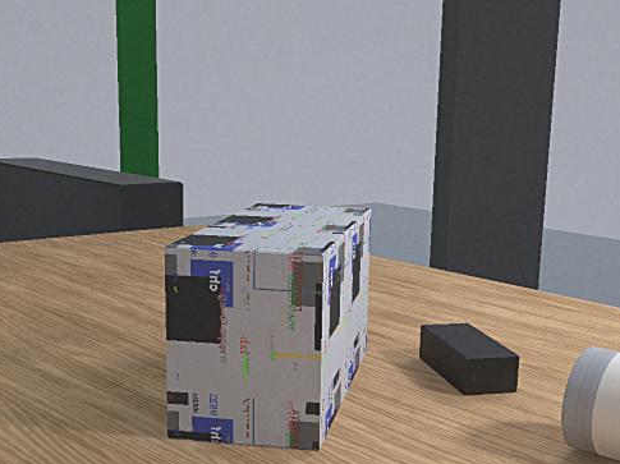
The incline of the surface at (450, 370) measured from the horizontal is 90°.
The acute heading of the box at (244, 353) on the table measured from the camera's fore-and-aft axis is 11°.
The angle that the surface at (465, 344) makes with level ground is 0°.
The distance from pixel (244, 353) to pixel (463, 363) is 14 cm.
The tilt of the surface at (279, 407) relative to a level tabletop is 90°.
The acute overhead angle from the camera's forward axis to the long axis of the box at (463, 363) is 13°.
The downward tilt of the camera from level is 9°.
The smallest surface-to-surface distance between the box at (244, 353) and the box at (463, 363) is 4 cm.
